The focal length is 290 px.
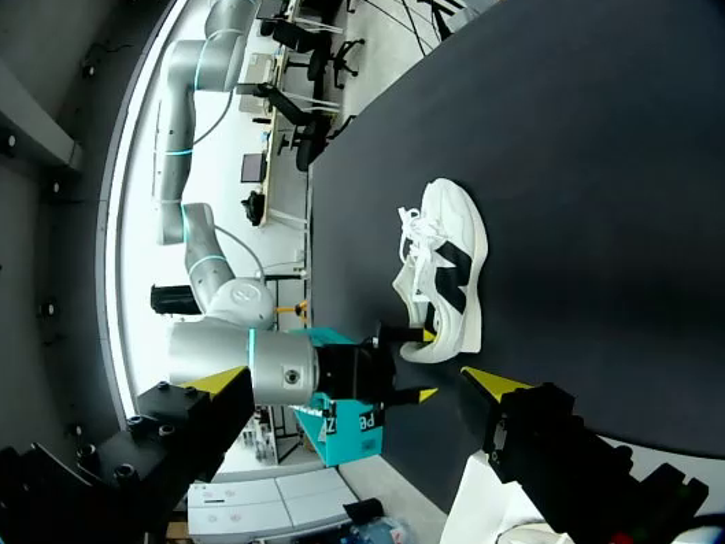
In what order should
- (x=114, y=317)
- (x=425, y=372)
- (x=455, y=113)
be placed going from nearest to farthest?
(x=455, y=113) < (x=425, y=372) < (x=114, y=317)

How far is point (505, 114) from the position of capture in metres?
0.355

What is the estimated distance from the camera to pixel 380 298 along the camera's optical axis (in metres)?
0.700

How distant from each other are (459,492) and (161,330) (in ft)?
11.625

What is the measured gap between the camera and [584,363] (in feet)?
0.855

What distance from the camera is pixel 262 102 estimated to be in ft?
10.070

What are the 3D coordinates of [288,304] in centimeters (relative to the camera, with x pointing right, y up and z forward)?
(-90.9, -40.8, 347.2)

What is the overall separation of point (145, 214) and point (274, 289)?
6.101 feet

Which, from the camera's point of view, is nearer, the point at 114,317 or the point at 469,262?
the point at 469,262

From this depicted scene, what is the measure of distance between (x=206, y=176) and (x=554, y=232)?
348.7 cm

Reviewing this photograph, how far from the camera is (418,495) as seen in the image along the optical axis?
1642 mm

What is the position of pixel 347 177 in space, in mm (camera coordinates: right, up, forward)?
(-47, 297, 877)

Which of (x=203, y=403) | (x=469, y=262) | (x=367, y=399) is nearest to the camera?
(x=203, y=403)

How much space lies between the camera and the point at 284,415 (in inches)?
136.60

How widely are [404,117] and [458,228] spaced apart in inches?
13.51

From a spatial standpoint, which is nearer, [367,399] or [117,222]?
[367,399]

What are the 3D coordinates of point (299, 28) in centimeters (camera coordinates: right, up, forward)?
(-68.0, 268.1, 228.8)

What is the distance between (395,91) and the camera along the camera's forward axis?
61.9 centimetres

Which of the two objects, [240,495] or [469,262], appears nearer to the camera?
[469,262]

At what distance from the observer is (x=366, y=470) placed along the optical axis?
237.4 centimetres

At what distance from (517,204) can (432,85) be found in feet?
1.083

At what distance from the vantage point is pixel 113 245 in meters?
2.273

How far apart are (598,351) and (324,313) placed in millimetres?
920
